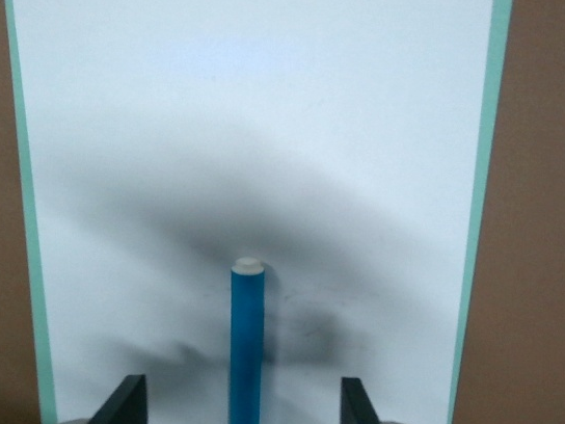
Prompt: From the tips of the fingers, how far is it to the white board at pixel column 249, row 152?
A: 2 inches B: 4 inches
Response: B

Prompt: Is the gripper pointing at the blue marker tightly enough, meaning within 1.2 inches?
A: Yes B: No
Response: A

Prompt: How far is it, along the gripper's heading, from the fingertips to the blue marker? Round it.
Response: 1 inch

